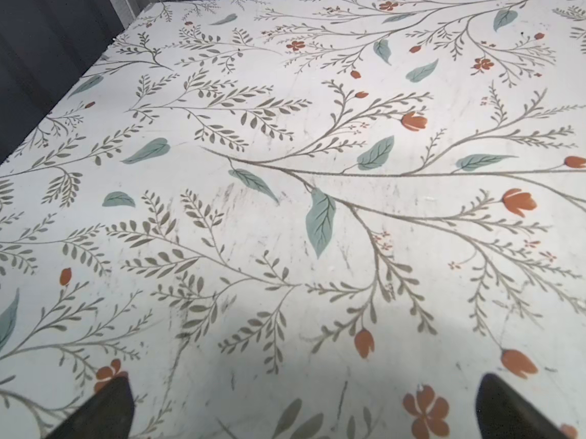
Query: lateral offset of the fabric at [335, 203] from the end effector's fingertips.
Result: 0.019 m right.
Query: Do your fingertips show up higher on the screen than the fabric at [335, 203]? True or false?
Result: False.
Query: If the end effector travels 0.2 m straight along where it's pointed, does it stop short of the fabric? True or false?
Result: False.
